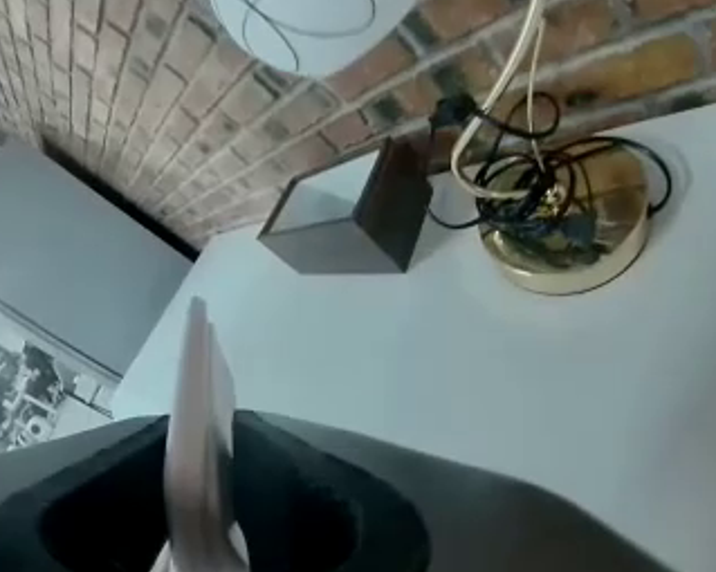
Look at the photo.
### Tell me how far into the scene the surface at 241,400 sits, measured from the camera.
The camera depth at the surface at 241,400 is 454 millimetres.

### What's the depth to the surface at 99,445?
In camera coordinates, the surface at 99,445 has a depth of 66 millimetres.

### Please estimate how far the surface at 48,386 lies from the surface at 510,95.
The surface at 48,386 and the surface at 510,95 are 5242 millimetres apart.

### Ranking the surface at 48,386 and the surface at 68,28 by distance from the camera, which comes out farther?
Of the surface at 48,386 and the surface at 68,28, the more remote from the camera is the surface at 48,386.

